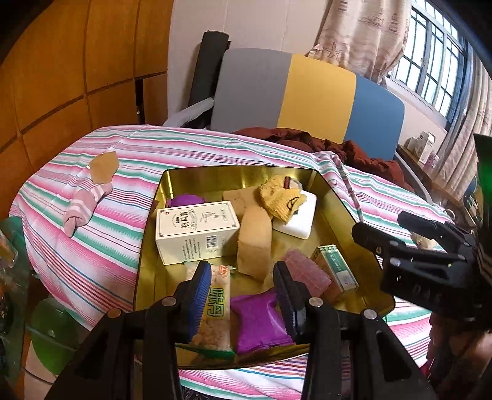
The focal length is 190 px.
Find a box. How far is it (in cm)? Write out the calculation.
Location: (200, 231)
Opposite edges: (155, 237), (239, 227)
Span in the image = √((239 - 155)² + (237 - 227)²) = 85 px
Physical span ≈ 9.1 cm
Distance = focal length × physical span / span in the image = 190 × 9.1 / 85 = 20.3 cm
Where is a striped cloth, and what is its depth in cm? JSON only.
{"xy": [89, 270], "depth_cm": 19.0}
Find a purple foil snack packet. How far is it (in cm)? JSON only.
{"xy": [262, 331], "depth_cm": 14.4}
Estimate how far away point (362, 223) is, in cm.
12.9
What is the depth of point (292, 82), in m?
0.768
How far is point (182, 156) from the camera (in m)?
0.406
